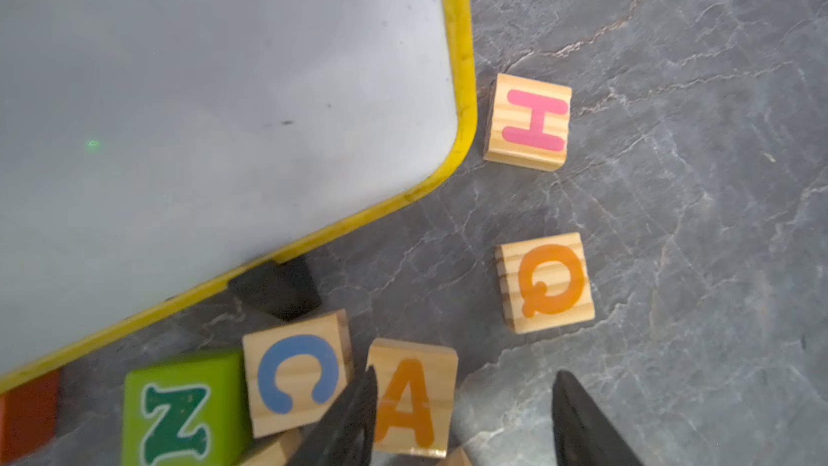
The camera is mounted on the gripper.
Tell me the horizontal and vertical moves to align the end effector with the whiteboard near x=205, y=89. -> 4.8cm left and 7.7cm up, then it's aligned.
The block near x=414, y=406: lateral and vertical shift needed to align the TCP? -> Jog 1.3cm left and 1.7cm down.
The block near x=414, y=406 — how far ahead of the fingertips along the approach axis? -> The block near x=414, y=406: 0.8cm.
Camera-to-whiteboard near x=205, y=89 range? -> I'd say 6.5cm.
